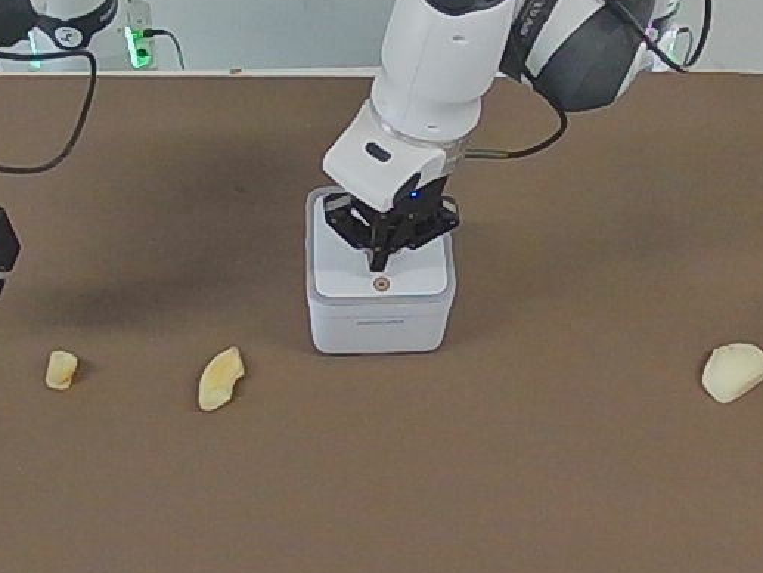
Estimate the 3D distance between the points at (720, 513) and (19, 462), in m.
0.701
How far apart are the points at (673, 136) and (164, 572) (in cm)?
81.5
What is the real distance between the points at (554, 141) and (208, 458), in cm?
60.0
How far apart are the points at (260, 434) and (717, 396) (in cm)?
48.6
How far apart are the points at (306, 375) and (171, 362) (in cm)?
14.7
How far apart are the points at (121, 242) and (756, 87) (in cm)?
86.9
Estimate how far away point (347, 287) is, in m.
0.900
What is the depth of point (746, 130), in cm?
119.5
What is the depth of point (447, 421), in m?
0.947
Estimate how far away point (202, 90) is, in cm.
122.2
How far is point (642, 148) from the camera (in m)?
1.169
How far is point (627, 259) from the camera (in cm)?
107.4
